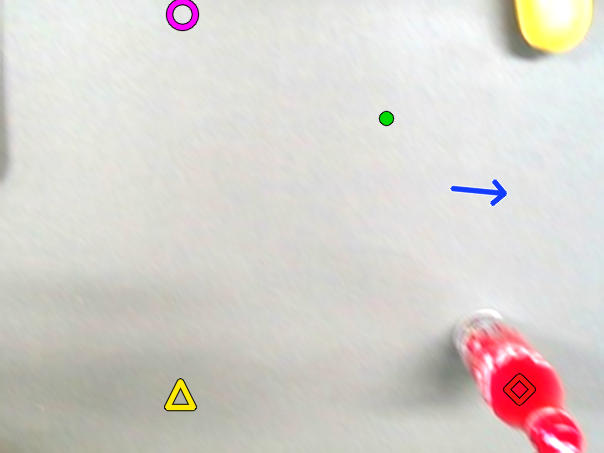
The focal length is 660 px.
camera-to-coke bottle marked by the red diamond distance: 17.0 in
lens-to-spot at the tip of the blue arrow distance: 21.4 in
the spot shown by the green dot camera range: 21.0 in
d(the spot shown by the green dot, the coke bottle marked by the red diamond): 9.1 in
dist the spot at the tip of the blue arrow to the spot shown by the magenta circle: 11.6 in
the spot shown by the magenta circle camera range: 20.5 in
